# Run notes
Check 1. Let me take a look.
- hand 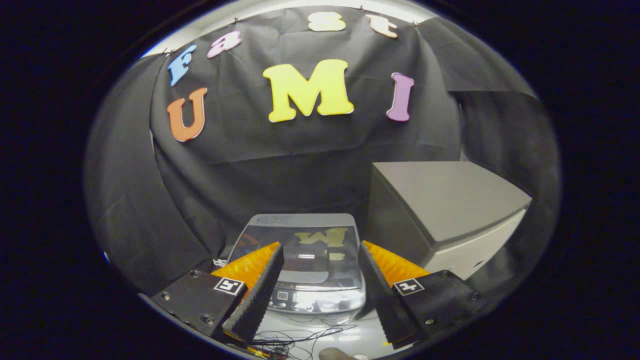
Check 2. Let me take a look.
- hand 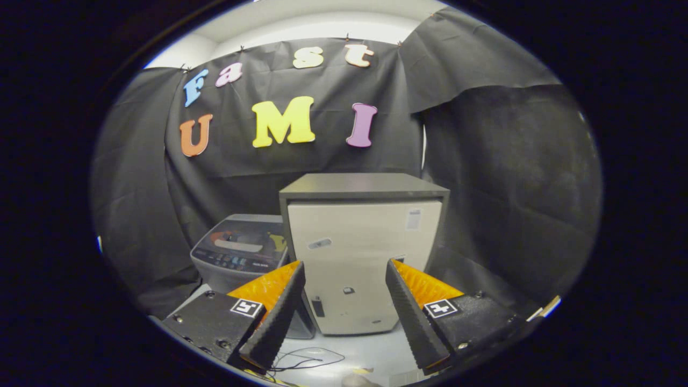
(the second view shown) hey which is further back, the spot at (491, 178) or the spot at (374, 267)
spot at (491, 178)

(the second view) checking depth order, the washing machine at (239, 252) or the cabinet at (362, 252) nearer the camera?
cabinet

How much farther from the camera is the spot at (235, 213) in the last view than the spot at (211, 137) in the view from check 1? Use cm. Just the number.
31.6

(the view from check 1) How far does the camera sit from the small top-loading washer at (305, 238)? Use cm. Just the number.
41.5

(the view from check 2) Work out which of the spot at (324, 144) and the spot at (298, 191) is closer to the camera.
spot at (298, 191)

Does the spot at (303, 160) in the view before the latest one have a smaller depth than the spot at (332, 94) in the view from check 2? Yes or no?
Yes

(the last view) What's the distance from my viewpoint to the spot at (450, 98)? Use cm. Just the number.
51.5

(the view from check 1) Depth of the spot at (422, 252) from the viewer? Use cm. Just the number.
17.8

